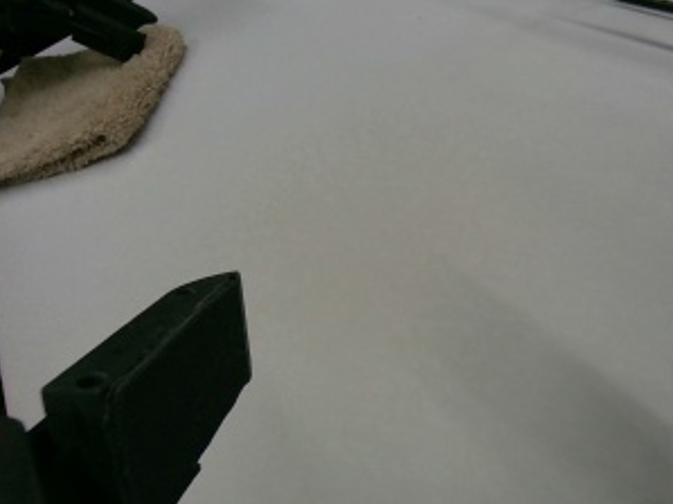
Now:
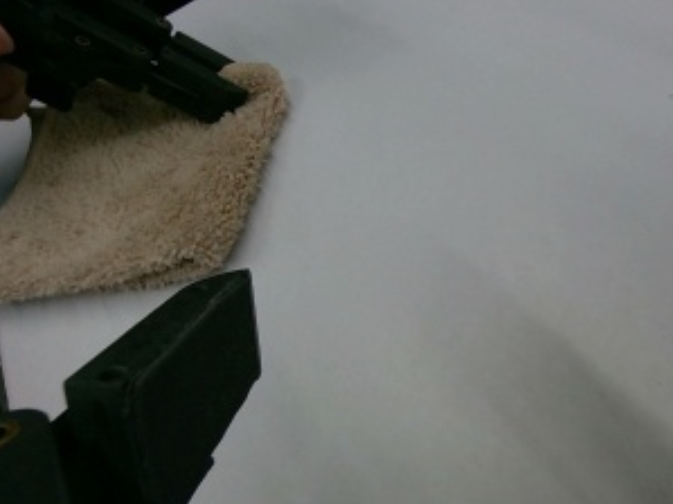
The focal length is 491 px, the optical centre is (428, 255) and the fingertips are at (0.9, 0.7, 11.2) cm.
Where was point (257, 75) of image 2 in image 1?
[161, 31]
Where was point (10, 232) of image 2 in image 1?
out of view
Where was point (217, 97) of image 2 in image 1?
[122, 38]
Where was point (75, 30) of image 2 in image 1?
out of view
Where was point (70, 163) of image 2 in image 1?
[26, 102]
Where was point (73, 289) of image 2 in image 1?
[25, 168]
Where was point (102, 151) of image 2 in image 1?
[49, 92]
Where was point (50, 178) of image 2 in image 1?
[12, 112]
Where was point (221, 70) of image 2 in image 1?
[137, 27]
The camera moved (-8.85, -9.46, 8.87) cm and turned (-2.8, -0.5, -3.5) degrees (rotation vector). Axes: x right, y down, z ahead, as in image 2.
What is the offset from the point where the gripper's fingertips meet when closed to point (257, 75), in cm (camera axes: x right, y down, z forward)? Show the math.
Same point in image 1: (161, 31)
Lens distortion: small
Corrected for the turn = (161, 31) rotated by (2.8, 0.5, 3.5) degrees = (175, -14)
Parallax in y = -14 - 75 = -89 px
Pixels from centre = -14 - 255 = -269 px
Depth = (focal length * move down - pixels from centre * move ahead) / parallax = (491 * (-9.46) - (-269) * 8.87) / (-89) = (-4644.86 - (-2386.03)) / (-89) = -2258.83 / (-89) = 25.4 cm
Right of the camera ≈ -8.9 cm
Down from the camera ≈ -9.4 cm
From the fingertips = (right, down, depth) - fingertips = (-8.9, -9.4, 25.4) - (0.9, 0.7, 11.2) = (-9.8, -10.1, 14.2) cm
Would the fingertips close on that exact spot? no
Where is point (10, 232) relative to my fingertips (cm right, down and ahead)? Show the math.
Same point in image 1: out of view, so can't triangulate
Depth by eye ≈ 22.6 cm
Right of the camera ≈ -19.5 cm
Down from the camera ≈ -1.1 cm
From the fingertips = (right, down, depth) - fingertips = (-19.5, -1.1, 22.6) - (0.9, 0.7, 11.2) = (-20.4, -1.8, 11.4) cm
Would the fingertips close on that exact spot? no
